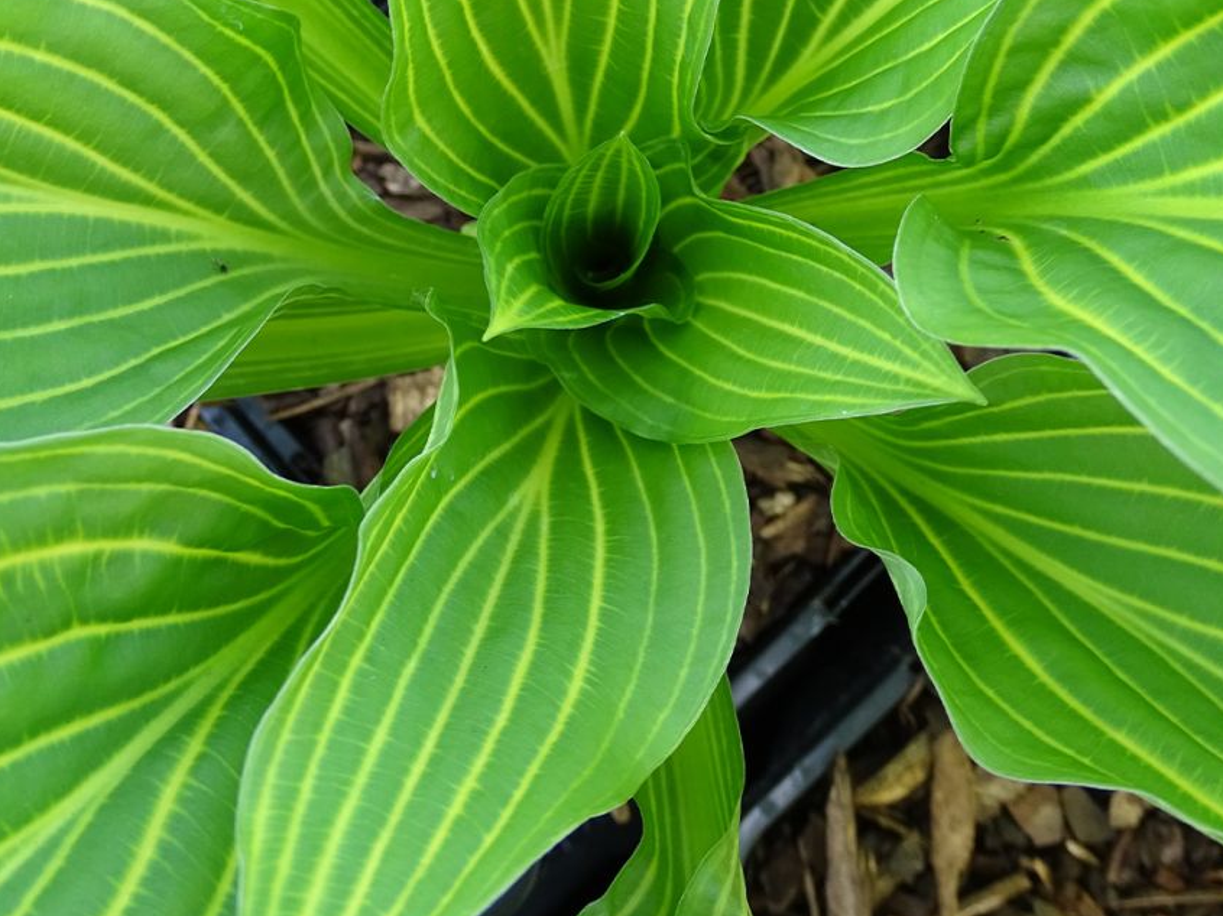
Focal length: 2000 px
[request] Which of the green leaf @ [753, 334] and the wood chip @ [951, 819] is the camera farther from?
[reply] wood chip
